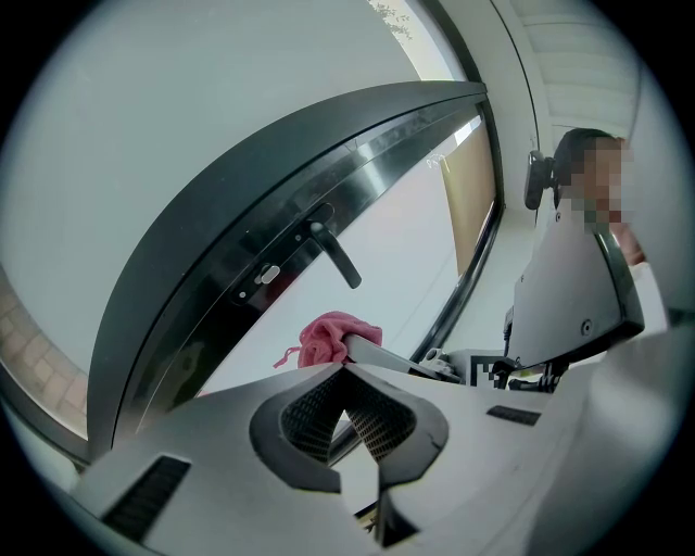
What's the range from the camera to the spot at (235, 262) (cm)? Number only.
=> 18.4
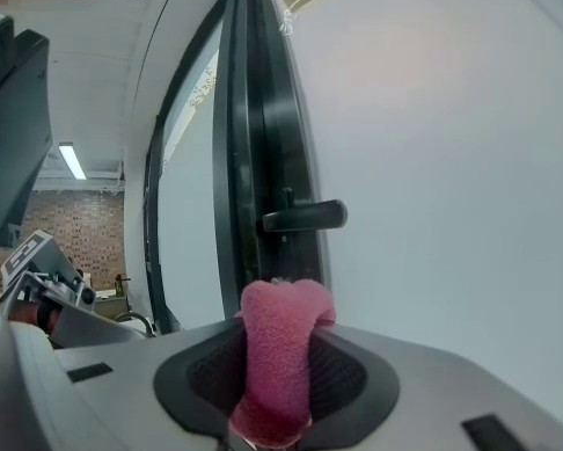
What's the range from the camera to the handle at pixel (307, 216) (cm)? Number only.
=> 17.0
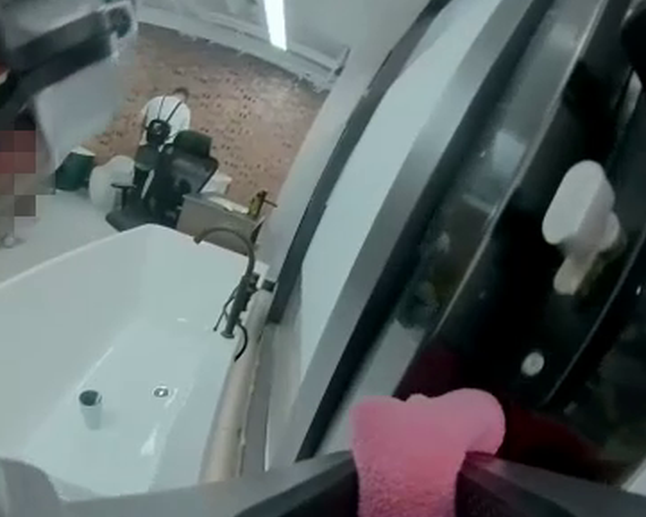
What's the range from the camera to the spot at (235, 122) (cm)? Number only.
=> 359.6
